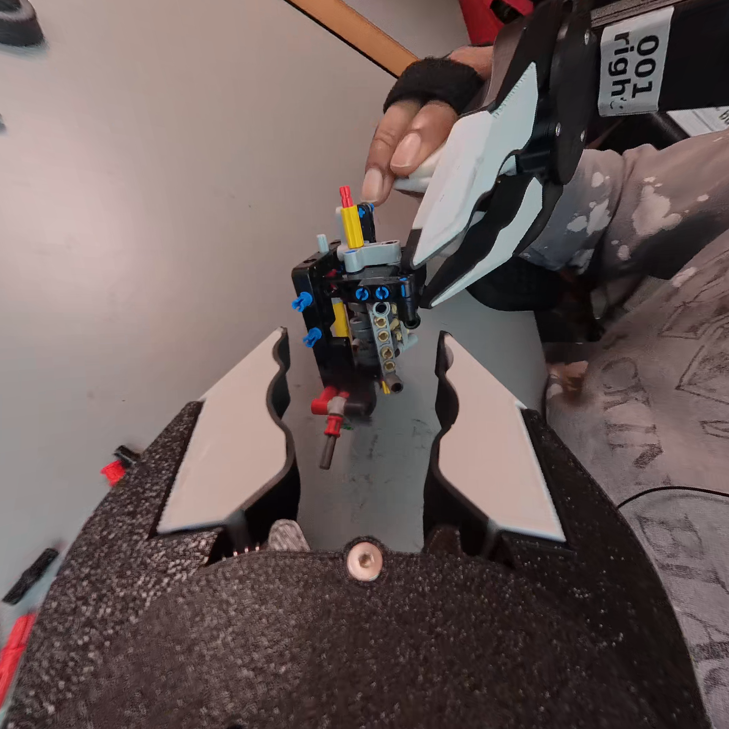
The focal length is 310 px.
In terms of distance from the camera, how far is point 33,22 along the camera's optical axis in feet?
0.652

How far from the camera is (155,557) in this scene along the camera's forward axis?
0.055m

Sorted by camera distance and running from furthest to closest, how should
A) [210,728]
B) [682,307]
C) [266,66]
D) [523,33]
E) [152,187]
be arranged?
1. [266,66]
2. [682,307]
3. [152,187]
4. [523,33]
5. [210,728]

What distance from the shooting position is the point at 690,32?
129mm

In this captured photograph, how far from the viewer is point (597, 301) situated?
36.0 centimetres

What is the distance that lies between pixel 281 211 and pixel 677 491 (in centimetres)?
33.0

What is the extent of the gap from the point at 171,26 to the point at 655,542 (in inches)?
21.85

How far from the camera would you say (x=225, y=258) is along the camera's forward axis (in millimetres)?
200

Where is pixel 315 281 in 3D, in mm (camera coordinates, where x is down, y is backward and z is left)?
(-34, -124, 20)

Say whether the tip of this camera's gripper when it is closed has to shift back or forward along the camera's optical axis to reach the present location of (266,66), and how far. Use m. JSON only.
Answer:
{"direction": "forward", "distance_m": 0.167}

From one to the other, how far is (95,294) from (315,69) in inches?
15.22

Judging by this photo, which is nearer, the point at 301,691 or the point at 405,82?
the point at 301,691

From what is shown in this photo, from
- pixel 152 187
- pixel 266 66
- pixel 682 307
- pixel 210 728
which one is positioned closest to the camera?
pixel 210 728

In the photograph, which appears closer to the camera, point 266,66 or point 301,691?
point 301,691

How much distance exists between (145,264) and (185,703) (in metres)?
0.198

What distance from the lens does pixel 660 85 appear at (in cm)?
14.7

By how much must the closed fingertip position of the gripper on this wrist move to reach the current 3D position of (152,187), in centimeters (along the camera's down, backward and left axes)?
(-10.0, -4.5, 13.8)

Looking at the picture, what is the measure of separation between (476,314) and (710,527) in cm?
20.8

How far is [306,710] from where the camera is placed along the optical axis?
3.8 cm

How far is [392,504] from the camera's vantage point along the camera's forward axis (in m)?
0.179

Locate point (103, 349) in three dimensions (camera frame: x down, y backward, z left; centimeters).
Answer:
(-0.7, -14.8, 12.6)

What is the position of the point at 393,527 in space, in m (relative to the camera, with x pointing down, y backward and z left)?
(0.093, -0.174, -0.017)

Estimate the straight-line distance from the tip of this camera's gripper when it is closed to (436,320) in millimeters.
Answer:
134

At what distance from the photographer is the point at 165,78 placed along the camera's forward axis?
9.71 inches

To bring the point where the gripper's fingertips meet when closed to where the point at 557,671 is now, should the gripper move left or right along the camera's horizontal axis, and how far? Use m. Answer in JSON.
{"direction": "right", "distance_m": 0.026}

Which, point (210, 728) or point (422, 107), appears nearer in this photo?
point (210, 728)

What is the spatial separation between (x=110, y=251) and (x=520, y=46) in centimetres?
21.7
